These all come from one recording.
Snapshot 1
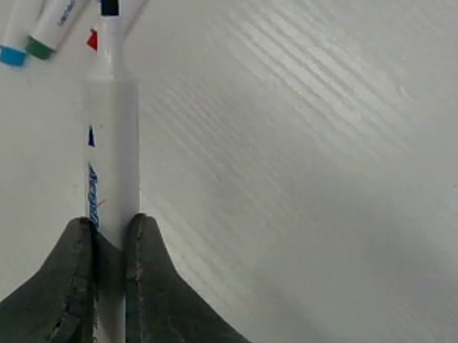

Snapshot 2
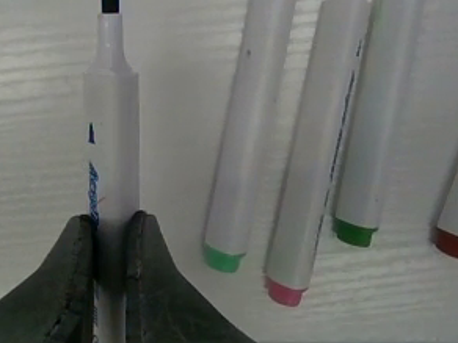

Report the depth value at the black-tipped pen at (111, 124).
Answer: ~0.132 meters
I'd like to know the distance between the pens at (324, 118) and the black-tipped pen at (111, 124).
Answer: ~0.078 meters
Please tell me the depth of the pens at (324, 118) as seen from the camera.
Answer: ~0.189 meters
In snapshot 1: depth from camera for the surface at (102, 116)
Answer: ~0.130 meters
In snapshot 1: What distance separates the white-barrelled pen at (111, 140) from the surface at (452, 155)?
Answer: ~0.133 meters
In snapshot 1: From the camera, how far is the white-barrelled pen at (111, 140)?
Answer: ~0.131 meters
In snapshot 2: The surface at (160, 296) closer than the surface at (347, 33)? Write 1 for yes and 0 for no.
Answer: 1
